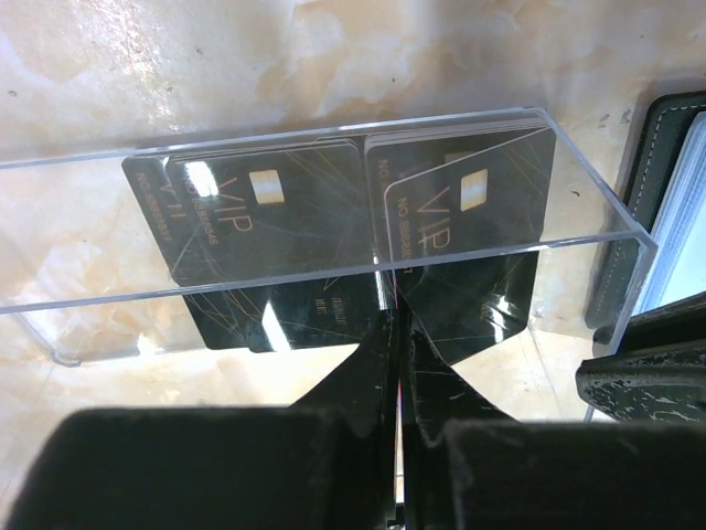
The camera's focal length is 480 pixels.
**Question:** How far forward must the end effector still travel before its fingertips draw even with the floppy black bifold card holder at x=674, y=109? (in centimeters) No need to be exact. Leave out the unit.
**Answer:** 4

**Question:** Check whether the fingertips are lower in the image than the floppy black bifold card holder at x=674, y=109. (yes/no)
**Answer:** Yes

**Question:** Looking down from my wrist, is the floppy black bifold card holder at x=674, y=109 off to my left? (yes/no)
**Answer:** No

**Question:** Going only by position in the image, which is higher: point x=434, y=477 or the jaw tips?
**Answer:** The jaw tips

